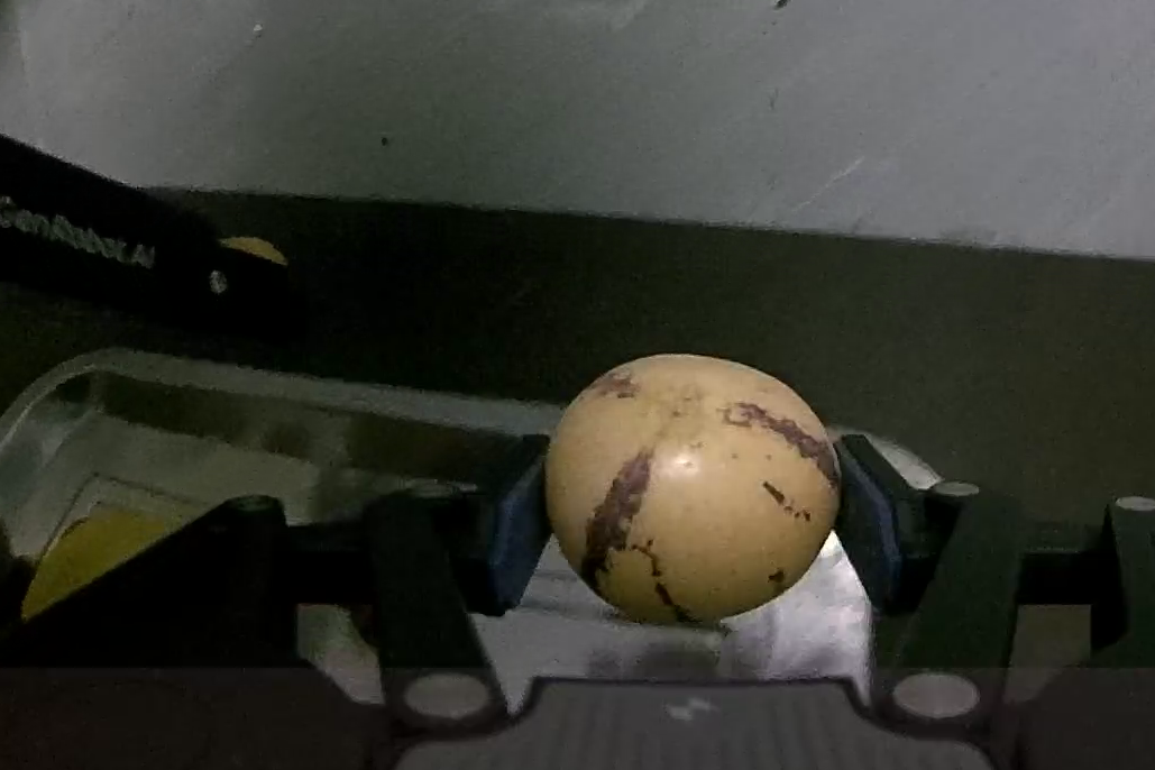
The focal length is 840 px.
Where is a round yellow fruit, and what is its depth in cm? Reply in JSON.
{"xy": [694, 479], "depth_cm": 10.8}
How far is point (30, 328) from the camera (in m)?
0.28
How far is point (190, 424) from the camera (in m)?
0.23
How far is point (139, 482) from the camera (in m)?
0.21
